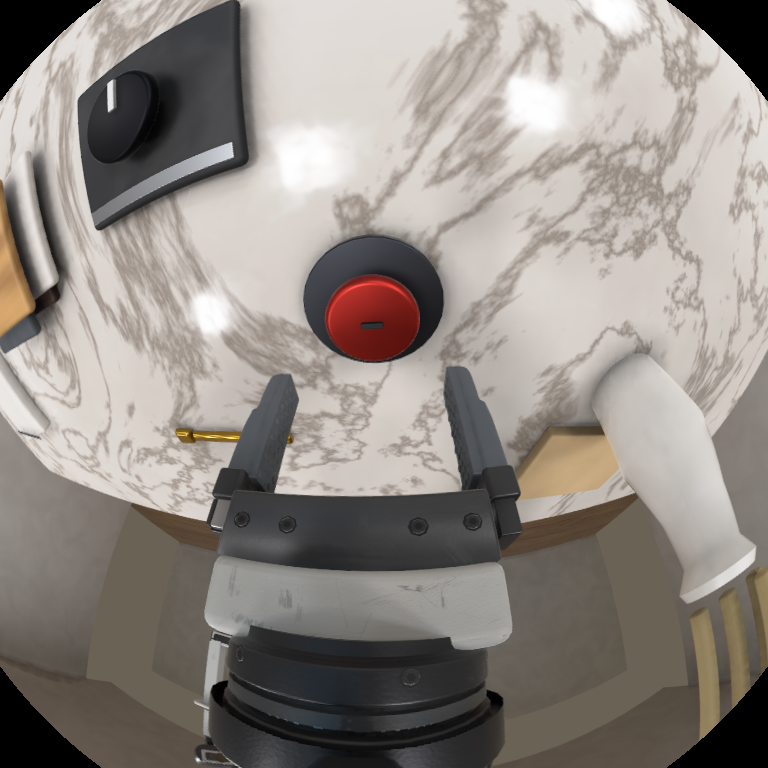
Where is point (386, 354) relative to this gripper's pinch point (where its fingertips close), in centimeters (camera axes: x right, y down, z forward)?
(0.9, -1.9, 6.0)

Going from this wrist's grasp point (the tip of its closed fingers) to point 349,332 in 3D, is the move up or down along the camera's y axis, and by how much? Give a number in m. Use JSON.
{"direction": "up", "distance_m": 0.032}

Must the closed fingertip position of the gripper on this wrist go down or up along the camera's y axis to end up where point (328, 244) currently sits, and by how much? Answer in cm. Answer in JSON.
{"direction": "up", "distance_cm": 9.4}

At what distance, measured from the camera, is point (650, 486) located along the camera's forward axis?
0.161 meters

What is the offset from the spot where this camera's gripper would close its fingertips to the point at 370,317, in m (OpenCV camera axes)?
(-0.001, -0.040, 0.042)

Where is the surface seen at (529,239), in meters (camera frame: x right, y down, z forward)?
(0.104, -0.103, 0.169)

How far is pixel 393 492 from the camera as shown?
390 mm

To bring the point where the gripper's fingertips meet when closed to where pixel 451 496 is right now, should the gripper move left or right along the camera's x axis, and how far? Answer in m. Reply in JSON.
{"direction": "right", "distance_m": 0.024}

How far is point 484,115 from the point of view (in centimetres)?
11.5

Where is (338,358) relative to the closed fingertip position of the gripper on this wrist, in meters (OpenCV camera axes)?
(-0.031, -0.021, 0.108)

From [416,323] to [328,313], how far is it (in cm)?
5.5

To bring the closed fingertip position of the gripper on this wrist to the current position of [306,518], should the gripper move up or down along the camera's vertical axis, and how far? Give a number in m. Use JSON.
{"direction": "down", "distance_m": 0.033}

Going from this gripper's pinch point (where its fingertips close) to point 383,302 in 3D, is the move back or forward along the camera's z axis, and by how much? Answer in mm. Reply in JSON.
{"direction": "forward", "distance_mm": 35}

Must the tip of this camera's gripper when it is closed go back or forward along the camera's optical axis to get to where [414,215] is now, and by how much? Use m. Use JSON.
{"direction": "forward", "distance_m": 0.033}

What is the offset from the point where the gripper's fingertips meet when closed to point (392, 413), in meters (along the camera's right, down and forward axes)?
(0.015, 0.029, 0.152)

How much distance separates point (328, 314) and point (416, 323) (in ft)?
0.179

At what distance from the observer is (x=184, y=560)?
13.015ft

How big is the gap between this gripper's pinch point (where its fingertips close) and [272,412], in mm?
45

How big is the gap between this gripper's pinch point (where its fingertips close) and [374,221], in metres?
0.111

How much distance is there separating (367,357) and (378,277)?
0.055 metres
